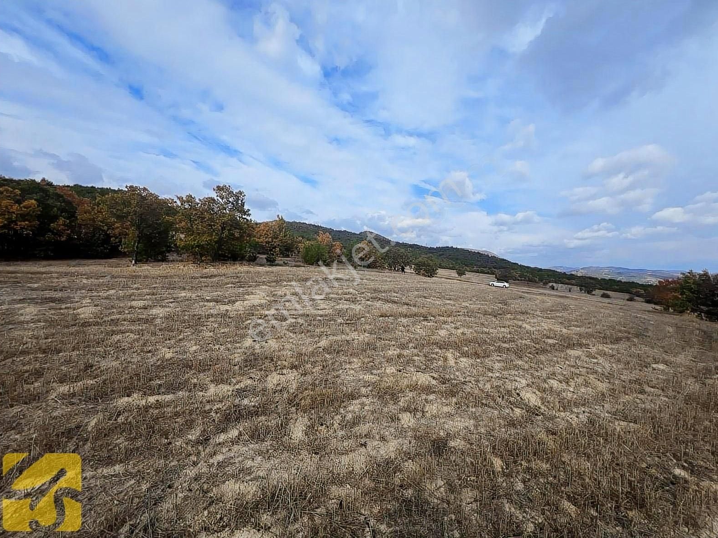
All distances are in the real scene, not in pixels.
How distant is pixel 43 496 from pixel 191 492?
5.63ft

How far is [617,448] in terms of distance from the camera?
4914 mm

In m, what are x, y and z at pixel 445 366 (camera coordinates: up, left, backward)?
(-3.05, -2.70, -8.23)

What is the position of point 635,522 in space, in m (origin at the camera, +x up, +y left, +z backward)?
(-3.37, -3.66, -3.49)

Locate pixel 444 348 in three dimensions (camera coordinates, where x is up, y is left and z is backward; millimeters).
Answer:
(-2947, -3171, -9828)

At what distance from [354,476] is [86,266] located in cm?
3922

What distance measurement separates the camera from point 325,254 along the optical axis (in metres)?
56.8

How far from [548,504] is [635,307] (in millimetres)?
43216

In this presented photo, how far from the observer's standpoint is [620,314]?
72.1ft

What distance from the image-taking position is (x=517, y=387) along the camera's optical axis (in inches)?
282

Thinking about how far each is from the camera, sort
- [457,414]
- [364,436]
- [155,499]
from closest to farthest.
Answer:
[155,499] < [364,436] < [457,414]

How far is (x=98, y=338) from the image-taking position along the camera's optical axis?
8.30m

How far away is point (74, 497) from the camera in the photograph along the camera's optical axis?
337 centimetres

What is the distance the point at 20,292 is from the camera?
13.3m

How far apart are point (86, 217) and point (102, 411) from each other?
48.5 metres

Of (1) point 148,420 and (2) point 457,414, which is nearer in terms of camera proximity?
(1) point 148,420

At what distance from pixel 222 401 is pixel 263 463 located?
212 cm

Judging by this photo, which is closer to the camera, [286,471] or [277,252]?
[286,471]

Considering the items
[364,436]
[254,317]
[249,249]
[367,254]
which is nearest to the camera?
[364,436]

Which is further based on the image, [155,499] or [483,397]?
[483,397]

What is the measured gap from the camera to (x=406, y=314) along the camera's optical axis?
14.8 metres

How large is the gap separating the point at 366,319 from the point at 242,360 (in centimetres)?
664

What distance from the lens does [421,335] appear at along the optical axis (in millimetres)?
11161
